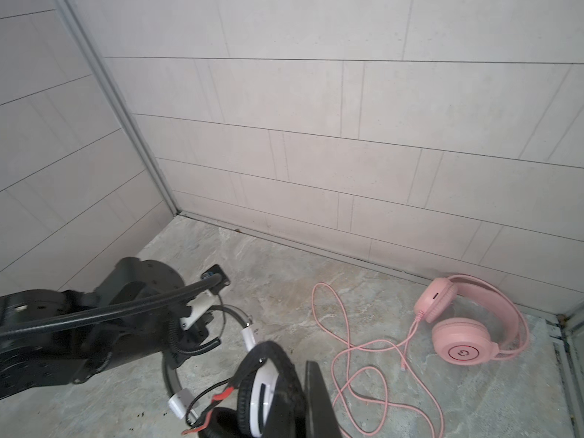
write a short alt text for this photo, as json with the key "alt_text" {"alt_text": "a robot arm with wires over a grey marbled surface, with pink corded headphones by a pale panelled wall"}
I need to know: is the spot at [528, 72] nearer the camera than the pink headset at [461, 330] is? yep
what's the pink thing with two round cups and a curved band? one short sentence it's a pair of over-ear headphones.
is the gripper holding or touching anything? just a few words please no, nothing
